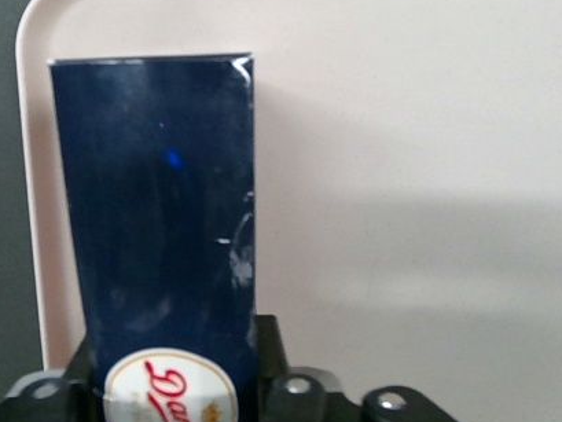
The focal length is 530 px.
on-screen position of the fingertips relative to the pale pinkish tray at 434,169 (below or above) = below
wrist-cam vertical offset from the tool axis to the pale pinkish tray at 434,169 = up 4.0 cm
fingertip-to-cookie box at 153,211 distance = 6.8 cm
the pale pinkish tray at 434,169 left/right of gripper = right
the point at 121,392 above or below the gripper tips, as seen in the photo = below
